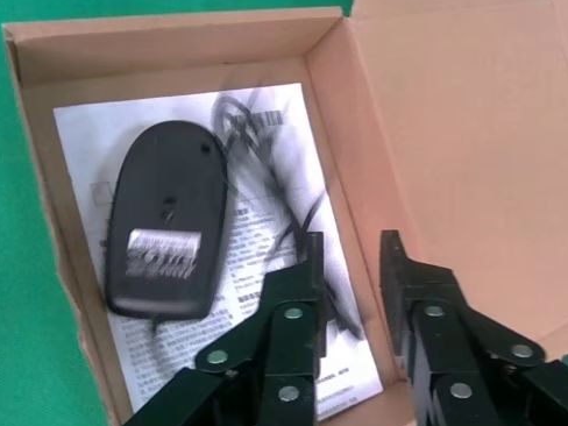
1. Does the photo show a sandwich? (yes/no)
no
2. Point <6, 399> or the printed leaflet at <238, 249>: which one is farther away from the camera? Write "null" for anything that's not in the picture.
the printed leaflet at <238, 249>
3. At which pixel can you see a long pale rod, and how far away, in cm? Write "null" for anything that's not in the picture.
null
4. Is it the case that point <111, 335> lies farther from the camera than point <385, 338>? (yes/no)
no
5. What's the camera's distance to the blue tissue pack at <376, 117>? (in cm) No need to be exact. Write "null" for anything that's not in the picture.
null
